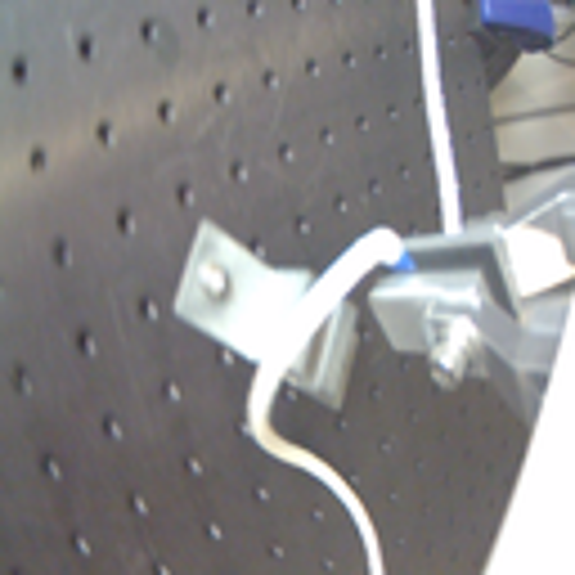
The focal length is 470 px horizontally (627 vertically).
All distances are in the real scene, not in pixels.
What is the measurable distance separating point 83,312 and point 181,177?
5.0 cm

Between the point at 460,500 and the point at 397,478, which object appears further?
the point at 460,500

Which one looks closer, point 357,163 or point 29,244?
point 29,244

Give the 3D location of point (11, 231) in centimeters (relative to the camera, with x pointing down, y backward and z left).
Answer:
(-1.4, -13.1, 8.8)

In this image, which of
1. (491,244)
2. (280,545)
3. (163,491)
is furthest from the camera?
(280,545)

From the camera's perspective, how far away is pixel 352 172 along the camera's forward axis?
0.215 m

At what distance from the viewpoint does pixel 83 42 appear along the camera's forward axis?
5.82 inches

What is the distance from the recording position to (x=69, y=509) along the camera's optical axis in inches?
5.60

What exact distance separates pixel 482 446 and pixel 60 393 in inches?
10.21

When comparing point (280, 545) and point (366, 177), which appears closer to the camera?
point (280, 545)

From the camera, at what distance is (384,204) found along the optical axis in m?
0.229

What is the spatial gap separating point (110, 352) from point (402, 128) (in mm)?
167

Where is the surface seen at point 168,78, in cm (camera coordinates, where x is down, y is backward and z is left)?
(-5.8, -16.1, 4.5)

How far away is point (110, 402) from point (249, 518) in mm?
70

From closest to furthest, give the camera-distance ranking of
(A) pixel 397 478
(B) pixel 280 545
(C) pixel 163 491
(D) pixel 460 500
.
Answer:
(C) pixel 163 491
(B) pixel 280 545
(A) pixel 397 478
(D) pixel 460 500

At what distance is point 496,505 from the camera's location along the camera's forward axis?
30.8cm

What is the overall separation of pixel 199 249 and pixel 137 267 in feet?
0.078

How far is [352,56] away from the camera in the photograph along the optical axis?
0.215 metres

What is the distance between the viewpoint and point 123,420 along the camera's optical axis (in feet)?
0.505

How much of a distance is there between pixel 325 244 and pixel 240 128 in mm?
55

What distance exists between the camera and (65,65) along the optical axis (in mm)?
138

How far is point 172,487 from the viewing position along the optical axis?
16.5 cm

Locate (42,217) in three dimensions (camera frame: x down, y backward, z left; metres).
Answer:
(-0.018, -0.137, 0.080)
